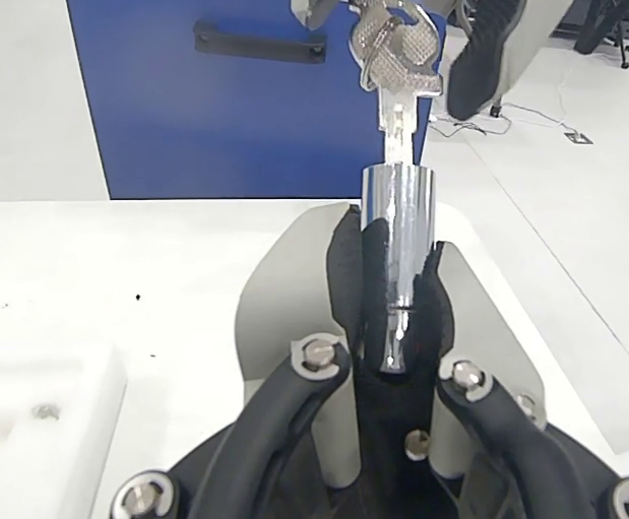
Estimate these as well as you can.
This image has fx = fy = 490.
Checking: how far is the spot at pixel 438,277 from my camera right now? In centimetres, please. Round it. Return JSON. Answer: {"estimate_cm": 11}
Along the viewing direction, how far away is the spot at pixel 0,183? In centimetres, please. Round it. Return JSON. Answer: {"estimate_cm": 176}
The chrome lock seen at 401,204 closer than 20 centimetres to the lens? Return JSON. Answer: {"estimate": true}
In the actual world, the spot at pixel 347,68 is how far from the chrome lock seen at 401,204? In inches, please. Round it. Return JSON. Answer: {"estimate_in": 19}
